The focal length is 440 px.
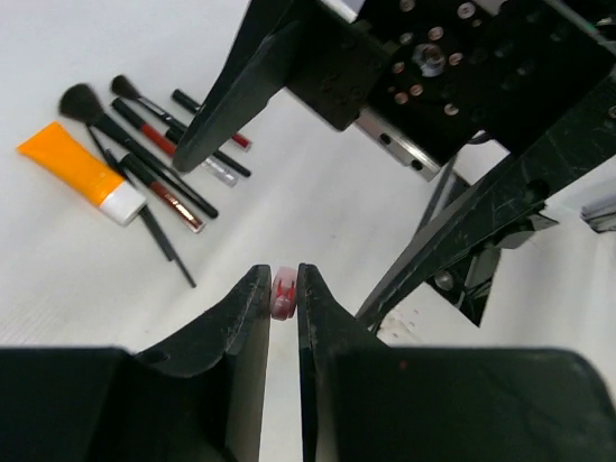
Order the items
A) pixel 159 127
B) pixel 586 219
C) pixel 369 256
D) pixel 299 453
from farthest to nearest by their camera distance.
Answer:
pixel 586 219 > pixel 369 256 > pixel 159 127 > pixel 299 453

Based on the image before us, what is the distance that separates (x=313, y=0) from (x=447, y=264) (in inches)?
4.38

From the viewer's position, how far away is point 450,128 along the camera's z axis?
0.629 ft

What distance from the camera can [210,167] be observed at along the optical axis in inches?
18.46

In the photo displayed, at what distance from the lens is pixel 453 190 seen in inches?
24.97

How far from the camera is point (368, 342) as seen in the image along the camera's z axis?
0.08m

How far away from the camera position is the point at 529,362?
0.03 m

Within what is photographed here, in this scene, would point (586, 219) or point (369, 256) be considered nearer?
point (369, 256)

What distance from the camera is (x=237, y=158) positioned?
1.620ft

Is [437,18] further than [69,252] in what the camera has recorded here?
No

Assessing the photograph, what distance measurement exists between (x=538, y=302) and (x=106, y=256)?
58.1cm

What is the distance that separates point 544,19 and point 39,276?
1.270ft

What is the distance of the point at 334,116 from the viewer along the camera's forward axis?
0.21 metres

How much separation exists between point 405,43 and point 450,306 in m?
0.44

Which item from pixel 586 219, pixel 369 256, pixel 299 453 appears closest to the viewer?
pixel 299 453

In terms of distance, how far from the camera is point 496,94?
164 millimetres

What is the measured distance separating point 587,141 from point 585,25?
3.7cm

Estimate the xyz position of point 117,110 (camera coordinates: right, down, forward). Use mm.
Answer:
(-195, -124, 442)

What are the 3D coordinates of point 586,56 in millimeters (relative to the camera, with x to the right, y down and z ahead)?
(91, -57, 142)

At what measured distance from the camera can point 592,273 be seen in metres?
0.73

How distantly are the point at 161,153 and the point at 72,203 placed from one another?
4.02 inches

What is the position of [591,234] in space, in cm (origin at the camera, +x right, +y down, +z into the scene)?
(50.1, 0.7, 77.4)

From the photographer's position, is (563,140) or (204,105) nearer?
(563,140)
